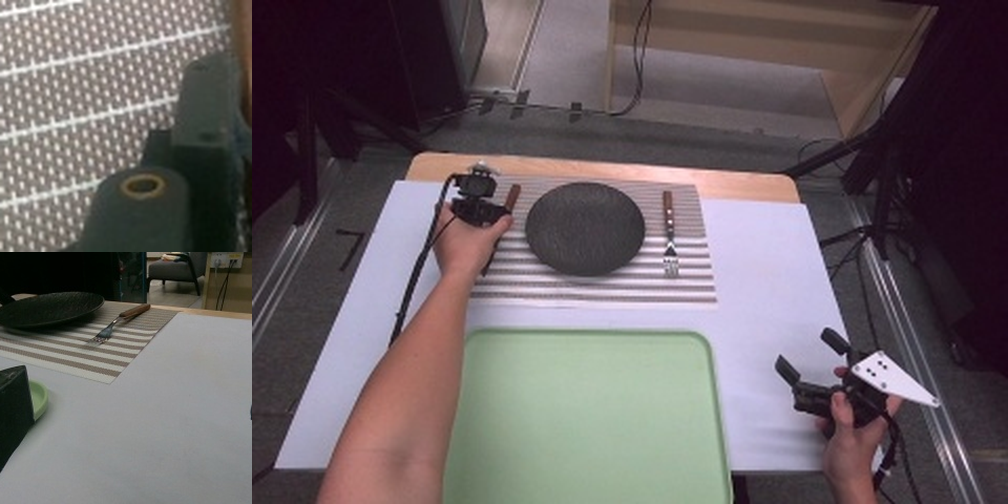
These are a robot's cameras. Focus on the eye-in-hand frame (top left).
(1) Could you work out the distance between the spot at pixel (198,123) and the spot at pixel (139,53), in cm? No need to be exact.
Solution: About 4 cm.
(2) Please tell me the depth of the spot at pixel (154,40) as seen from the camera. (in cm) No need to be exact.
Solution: About 12 cm.
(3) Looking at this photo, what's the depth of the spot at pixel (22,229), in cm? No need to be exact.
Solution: The spot at pixel (22,229) sits about 11 cm away.
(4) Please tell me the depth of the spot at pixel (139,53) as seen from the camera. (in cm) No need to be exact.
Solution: I'd estimate 11 cm.
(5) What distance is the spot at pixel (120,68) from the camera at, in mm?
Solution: Roughly 114 mm from the viewpoint.
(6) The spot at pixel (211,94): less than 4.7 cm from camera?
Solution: no
